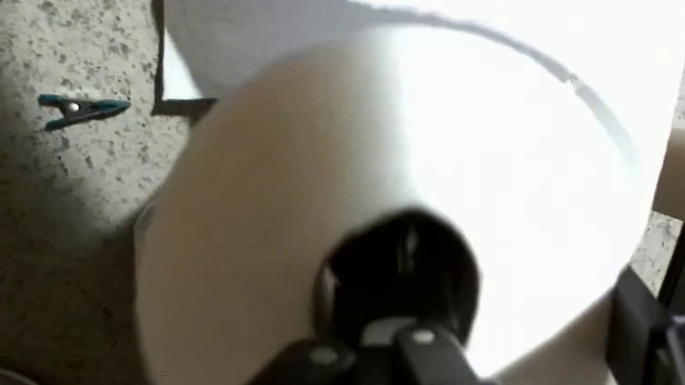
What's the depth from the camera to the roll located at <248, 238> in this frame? It's about 149mm away.
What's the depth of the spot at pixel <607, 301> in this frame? It's about 150mm away.
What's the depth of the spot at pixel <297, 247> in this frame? It's about 147mm away.
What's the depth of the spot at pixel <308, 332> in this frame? It's about 151mm away.
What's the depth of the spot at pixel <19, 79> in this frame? It's about 462mm away.
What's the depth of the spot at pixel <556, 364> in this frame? It's about 149mm away.
